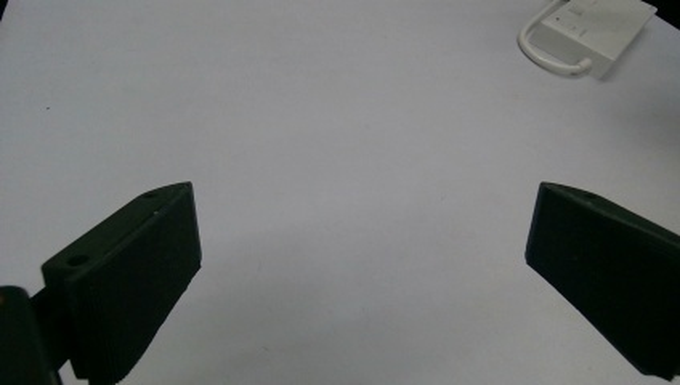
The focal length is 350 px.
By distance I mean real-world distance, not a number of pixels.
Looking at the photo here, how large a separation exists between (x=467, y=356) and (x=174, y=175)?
0.620 ft

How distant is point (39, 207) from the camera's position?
17.9 cm

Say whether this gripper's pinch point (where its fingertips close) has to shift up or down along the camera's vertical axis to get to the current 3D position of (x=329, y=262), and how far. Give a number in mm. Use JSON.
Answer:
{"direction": "down", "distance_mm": 32}

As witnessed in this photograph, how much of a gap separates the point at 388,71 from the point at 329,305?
220 mm

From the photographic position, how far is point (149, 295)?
71 millimetres

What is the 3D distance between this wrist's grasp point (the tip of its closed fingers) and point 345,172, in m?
0.119

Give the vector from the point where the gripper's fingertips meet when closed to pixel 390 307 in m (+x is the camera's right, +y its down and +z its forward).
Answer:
(0.016, 0.053, 0.068)

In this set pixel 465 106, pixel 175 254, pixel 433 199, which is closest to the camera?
pixel 175 254

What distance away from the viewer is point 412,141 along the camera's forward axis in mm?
260

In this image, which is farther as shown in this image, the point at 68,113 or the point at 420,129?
the point at 420,129

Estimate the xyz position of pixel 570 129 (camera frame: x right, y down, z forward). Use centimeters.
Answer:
(20.6, -5.6, 30.7)

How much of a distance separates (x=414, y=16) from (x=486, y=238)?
0.280m

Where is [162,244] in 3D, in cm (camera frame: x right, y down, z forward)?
(-3.8, 1.2, 7.5)

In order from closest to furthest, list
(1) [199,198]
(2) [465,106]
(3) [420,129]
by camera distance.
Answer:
(1) [199,198] < (3) [420,129] < (2) [465,106]

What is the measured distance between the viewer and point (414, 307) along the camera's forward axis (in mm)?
183

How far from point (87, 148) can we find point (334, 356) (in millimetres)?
185

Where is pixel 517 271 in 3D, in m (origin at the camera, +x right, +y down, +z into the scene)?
(0.107, 0.048, 0.207)

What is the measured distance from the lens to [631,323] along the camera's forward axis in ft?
0.232

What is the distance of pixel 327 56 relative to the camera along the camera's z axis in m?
0.308

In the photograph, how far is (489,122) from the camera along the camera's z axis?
0.291 meters

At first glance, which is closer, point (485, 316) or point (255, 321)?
point (255, 321)

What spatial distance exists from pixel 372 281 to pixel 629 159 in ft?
0.873

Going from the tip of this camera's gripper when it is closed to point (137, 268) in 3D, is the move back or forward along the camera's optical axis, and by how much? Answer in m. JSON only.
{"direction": "back", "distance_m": 0.045}

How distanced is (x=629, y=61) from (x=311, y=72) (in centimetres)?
39.5

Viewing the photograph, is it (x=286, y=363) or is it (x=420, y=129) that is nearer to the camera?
(x=286, y=363)

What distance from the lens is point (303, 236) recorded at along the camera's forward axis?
196 millimetres

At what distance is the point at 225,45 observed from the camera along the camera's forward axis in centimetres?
29.1
